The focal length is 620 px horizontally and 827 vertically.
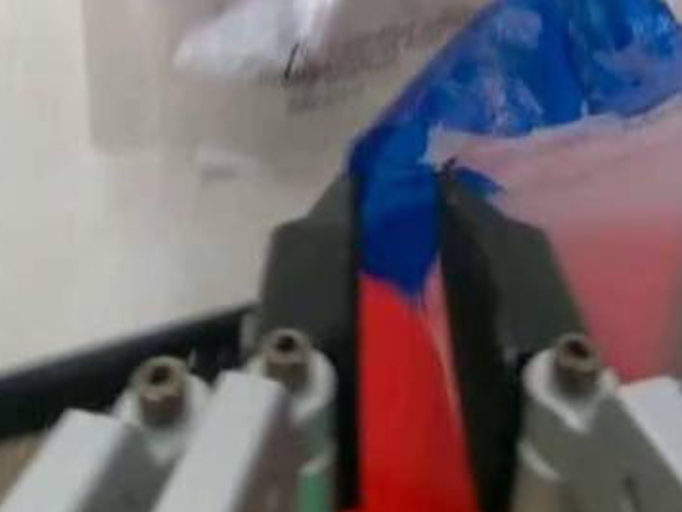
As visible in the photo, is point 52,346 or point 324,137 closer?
point 324,137

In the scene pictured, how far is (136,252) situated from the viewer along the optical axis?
410 millimetres

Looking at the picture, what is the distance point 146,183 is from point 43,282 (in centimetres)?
8.1

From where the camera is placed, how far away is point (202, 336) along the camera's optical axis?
471 millimetres

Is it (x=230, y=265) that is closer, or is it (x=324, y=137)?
(x=324, y=137)

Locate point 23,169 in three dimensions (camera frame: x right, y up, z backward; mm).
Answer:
(-178, 37, -348)

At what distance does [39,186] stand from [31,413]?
0.144 metres

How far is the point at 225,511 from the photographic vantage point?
0.219ft

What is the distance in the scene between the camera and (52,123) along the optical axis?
1.117 ft

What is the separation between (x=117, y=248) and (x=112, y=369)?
83 mm

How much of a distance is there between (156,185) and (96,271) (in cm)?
6.1

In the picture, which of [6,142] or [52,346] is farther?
[52,346]

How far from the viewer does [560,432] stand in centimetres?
8.6

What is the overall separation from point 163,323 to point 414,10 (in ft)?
0.822

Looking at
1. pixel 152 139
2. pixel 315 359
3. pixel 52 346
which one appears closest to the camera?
pixel 315 359

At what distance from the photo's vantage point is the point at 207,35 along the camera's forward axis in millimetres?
298

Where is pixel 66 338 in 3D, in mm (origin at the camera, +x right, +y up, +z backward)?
(-186, -41, -422)

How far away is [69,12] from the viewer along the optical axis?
31.4 cm

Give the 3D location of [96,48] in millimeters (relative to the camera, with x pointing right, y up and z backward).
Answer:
(-111, 71, -279)

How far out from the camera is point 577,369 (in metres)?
0.088

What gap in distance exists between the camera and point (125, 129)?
302mm

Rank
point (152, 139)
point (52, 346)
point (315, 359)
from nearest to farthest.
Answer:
point (315, 359)
point (152, 139)
point (52, 346)
